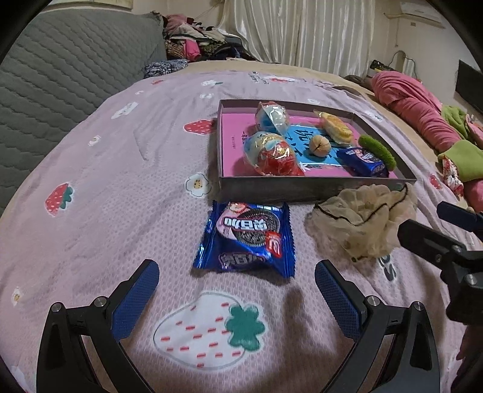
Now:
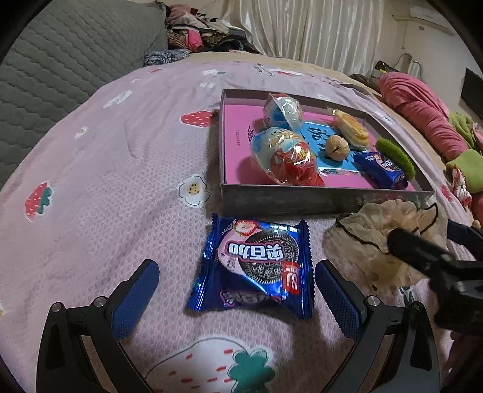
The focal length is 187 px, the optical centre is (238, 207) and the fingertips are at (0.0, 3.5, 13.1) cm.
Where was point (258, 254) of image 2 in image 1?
[247, 226]
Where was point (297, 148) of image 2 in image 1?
[278, 147]
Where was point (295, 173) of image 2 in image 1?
[277, 166]
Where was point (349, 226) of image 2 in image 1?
[325, 207]
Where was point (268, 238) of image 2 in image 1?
[255, 215]
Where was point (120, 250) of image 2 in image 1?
[140, 229]
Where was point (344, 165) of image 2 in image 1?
[327, 160]
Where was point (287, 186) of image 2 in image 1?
[270, 176]
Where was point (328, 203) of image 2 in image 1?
[309, 190]
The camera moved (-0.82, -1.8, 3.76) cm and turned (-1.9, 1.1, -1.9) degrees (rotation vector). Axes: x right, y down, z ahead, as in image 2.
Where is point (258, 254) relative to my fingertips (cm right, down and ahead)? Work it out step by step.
In image 1: (247, 226)
Lens distortion: small
With the camera's turn undone = (247, 226) rotated by (1.9, -1.1, 1.9) degrees = (243, 220)
Parallax in y = 220 - 254 = -34 px
Pixels from centre = 220 - 207 = 13 px
Depth = (focal length × move down - pixels from centre × move ahead) / parallax = (187 × (-1.8) - 13 × 3.76) / (-34) = (-336.6 - 48.88) / (-34) = -385.48 / (-34) = 11.3 cm
Right of the camera ≈ 1.3 cm
Down from the camera ≈ 3.0 cm
Offset = (right, down, depth) - fingertips = (1.3, 3.0, 11.3) - (0.0, 3.5, 13.1) = (1.3, -0.5, -1.8) cm
If I closed now, would that point be between the fingertips? yes
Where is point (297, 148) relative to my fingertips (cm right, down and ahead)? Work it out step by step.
In image 1: (278, 147)
Lens distortion: too large to triangulate
Depth ≈ 13.6 cm
Right of the camera ≈ 4.6 cm
Down from the camera ≈ -4.6 cm
Offset = (right, down, depth) - fingertips = (4.6, -4.6, 13.6) - (0.0, 3.5, 13.1) = (4.6, -8.1, 0.5) cm
If I closed now, would that point be between the fingertips? no
